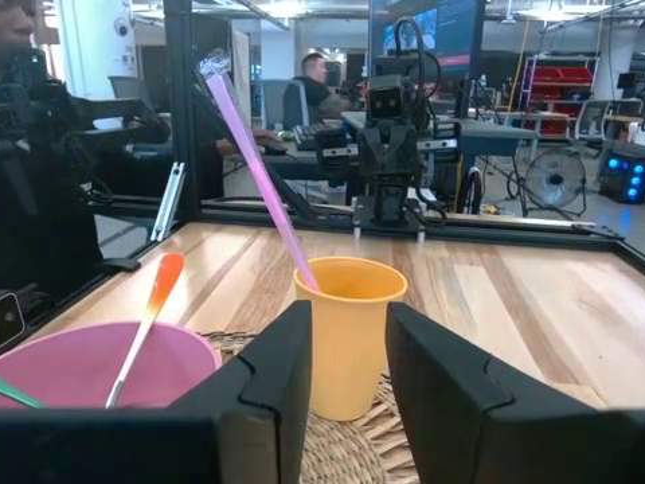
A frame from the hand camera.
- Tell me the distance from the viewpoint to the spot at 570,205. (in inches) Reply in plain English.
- The camera depth at the spot at 570,205 is 148.7in.
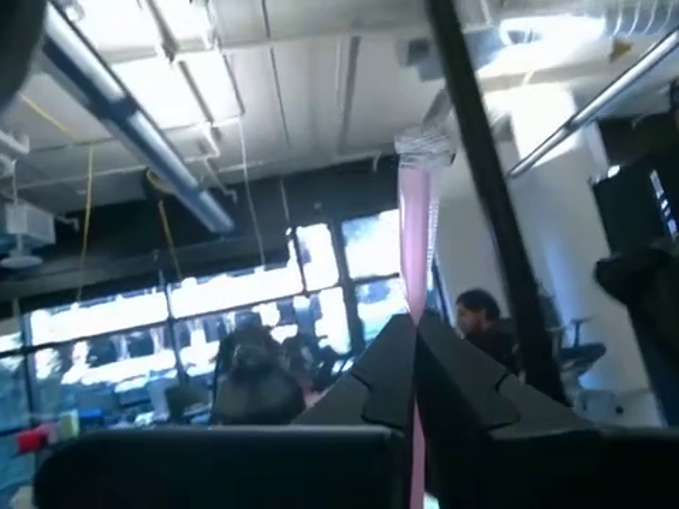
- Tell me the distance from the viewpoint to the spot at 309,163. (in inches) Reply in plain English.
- The camera depth at the spot at 309,163 is 164.4in.
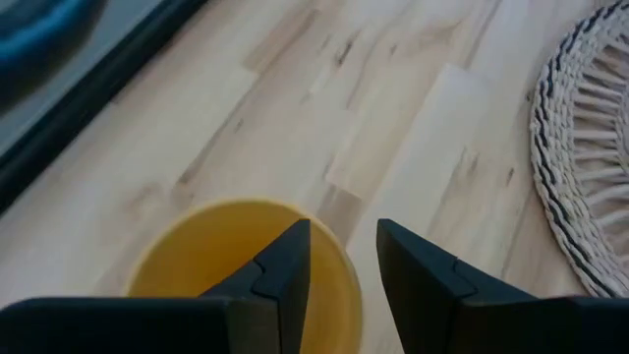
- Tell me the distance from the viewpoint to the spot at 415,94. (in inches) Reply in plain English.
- The camera depth at the spot at 415,94 is 10.6in.
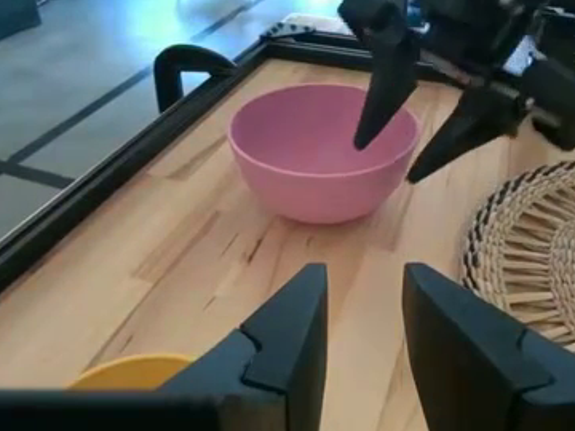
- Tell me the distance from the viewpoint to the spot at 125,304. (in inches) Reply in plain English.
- The camera depth at the spot at 125,304 is 14.7in.
